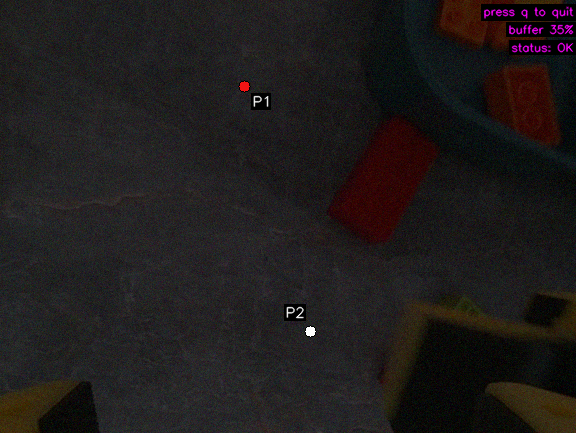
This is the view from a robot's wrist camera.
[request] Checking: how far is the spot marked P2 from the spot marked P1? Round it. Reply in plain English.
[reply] A straight line from the spot marked P2 to the spot marked P1 would be 13 cm long.
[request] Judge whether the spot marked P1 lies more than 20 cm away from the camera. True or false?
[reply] true
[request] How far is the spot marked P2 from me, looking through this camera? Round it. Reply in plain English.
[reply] In this image, the depth of the spot marked P2 is roughly 29 cm.
